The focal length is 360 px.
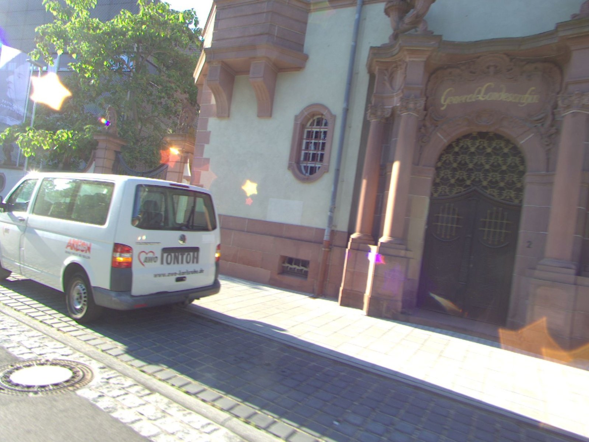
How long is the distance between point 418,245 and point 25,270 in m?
6.96

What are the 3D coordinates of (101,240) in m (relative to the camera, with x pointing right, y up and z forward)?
(-2.41, -0.23, 4.54)

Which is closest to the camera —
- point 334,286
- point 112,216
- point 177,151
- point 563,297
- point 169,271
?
point 112,216

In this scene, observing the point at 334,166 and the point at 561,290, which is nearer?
the point at 561,290

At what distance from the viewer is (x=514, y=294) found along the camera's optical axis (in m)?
6.63

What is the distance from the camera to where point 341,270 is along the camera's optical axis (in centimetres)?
806

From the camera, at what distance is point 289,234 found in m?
8.75

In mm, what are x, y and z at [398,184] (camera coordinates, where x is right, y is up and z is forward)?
(2002, 677, 7004)

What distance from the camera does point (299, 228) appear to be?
340 inches

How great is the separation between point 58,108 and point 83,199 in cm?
1876

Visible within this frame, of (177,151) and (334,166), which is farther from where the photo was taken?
(177,151)

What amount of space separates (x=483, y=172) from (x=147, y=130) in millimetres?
20486

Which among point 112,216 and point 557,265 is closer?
point 112,216

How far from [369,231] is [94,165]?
489 inches

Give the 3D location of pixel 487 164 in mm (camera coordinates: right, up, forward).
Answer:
(3899, 1097, 7351)

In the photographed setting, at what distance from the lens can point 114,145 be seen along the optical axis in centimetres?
1495

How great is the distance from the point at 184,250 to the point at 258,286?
3.77 meters

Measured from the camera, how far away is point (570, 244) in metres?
5.77

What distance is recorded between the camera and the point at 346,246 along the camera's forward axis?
8162 mm

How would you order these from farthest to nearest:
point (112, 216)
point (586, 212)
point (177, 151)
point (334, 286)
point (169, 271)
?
1. point (177, 151)
2. point (334, 286)
3. point (586, 212)
4. point (169, 271)
5. point (112, 216)

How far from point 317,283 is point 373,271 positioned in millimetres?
1650

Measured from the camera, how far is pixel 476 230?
7.39 m

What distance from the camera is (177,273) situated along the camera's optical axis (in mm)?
4960
